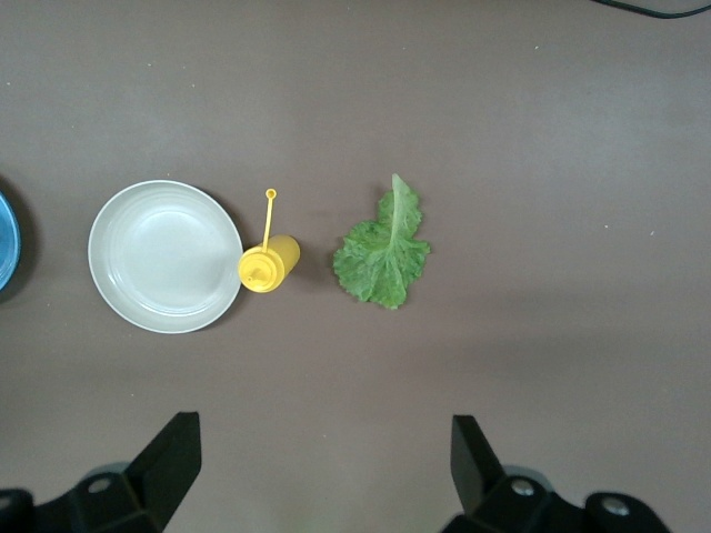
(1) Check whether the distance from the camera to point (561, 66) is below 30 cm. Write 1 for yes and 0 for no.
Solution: 0
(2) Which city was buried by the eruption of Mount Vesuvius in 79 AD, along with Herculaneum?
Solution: The city of Pompeii was buried by that eruption.
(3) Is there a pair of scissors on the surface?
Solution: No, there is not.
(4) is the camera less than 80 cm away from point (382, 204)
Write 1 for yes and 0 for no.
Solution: 1
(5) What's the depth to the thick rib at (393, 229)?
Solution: I'd say 54.1 cm.
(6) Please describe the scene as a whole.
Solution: A plain greyish-brown surface holds a white plate, a yellow object with a thin upright piece ending in a small ring, and a green leaf, arranged roughly in a row. Part of a blue round object is visible at the left edge, and a dark cable crosses the upper right corner. Two black gripper parts extend into view from the bottom.
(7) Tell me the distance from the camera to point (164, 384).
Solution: It's 60.0 cm away.
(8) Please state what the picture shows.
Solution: The picture shows a white plate, a yellow object and a green leaf on a greyish-brown surface, with black gripper parts at the bottom edge.
